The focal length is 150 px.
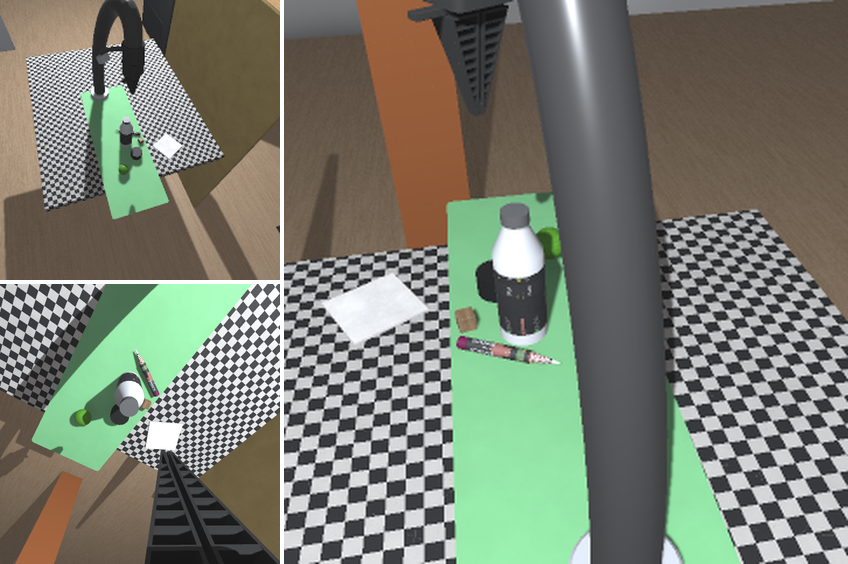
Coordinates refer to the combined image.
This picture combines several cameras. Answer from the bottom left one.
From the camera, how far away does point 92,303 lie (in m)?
0.29

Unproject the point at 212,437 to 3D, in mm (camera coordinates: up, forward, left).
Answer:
(-42, 472, -220)

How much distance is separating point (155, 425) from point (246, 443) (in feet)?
1.32

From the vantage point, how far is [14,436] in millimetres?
1444

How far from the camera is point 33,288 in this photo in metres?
0.28

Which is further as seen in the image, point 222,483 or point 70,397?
point 222,483

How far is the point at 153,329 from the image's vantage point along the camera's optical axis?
0.32 metres

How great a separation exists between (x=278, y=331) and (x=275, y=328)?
13 mm

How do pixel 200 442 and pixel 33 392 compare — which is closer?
pixel 33 392

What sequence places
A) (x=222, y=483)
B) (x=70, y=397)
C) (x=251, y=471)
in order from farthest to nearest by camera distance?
(x=222, y=483) > (x=251, y=471) > (x=70, y=397)

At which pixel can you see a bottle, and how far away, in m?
[129, 392], 0.249 m

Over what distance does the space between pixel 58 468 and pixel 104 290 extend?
1798mm

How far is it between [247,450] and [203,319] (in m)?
0.49

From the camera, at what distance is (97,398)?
0.39 meters

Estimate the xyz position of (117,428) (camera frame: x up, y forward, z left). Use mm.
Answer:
(-13, 436, 66)

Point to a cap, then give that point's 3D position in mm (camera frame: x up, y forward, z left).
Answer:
(118,416), at (20, 383, 56)

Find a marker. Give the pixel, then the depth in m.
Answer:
[147,375], 0.355 m

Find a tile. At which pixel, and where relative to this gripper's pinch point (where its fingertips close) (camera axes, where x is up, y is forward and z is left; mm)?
[162, 435], offset (-5, 315, -44)

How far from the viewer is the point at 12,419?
1.36 meters

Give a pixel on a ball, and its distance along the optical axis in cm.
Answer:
[83,417], 36.9 cm

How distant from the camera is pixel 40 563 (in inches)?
41.44

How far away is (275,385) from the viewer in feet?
1.32

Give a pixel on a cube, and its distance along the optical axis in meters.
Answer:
(146,404), 0.384 meters
